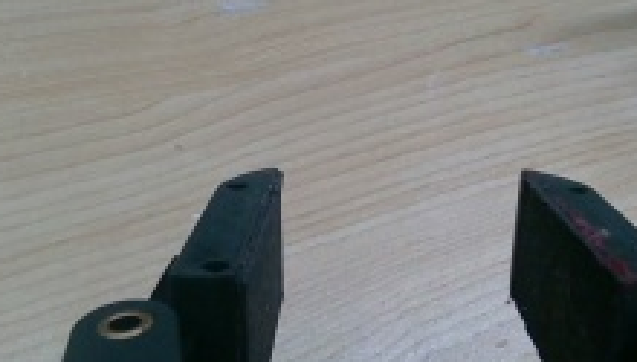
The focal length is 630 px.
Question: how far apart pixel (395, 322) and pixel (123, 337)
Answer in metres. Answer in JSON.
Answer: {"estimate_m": 0.097}

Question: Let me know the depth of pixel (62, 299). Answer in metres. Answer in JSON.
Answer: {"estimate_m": 0.155}

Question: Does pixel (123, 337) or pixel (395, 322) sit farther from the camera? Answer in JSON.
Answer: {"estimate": "pixel (395, 322)"}

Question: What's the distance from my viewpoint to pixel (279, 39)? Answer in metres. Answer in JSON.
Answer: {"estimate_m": 0.246}

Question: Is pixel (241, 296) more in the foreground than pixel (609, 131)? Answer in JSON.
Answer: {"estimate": true}

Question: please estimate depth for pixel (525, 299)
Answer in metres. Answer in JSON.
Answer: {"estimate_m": 0.098}

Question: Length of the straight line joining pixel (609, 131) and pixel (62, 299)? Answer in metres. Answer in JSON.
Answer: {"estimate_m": 0.178}

